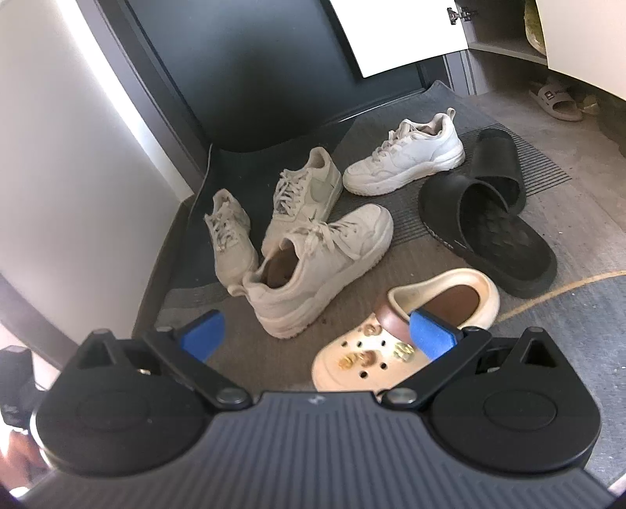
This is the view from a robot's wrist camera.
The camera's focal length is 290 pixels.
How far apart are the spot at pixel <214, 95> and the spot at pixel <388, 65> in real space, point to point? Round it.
61 cm
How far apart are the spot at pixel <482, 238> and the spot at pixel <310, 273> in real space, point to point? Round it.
26 cm
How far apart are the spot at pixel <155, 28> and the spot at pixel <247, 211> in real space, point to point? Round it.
79 cm
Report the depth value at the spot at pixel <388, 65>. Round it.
75 cm
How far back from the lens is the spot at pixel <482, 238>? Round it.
39 cm
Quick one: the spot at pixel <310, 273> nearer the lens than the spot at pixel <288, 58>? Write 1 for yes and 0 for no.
1
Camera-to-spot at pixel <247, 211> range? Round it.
81 cm
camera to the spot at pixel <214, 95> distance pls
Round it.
92 cm
